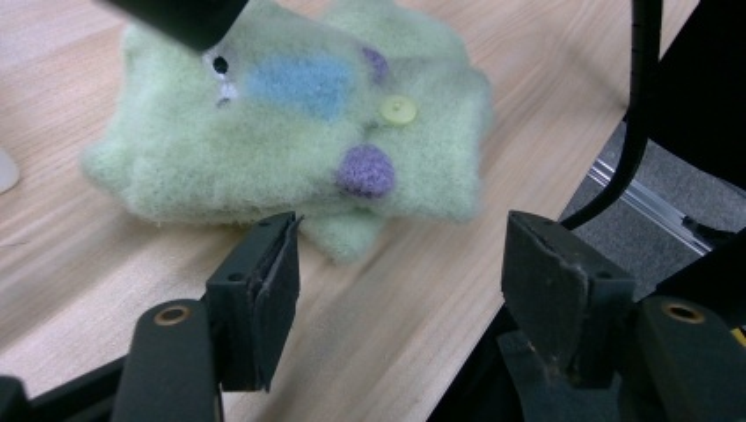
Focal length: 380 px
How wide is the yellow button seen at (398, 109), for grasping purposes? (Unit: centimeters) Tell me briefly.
The estimated width of the yellow button seen at (398, 109) is 1.2 cm.

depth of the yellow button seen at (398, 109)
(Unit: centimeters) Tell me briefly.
The camera sees the yellow button seen at (398, 109) at a depth of 12.9 cm.

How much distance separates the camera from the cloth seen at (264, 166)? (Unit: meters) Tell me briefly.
The cloth seen at (264, 166) has a depth from the camera of 0.112 m.

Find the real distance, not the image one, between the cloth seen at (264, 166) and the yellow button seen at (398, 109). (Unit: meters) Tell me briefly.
From the cloth seen at (264, 166) to the yellow button seen at (398, 109) it is 0.049 m.

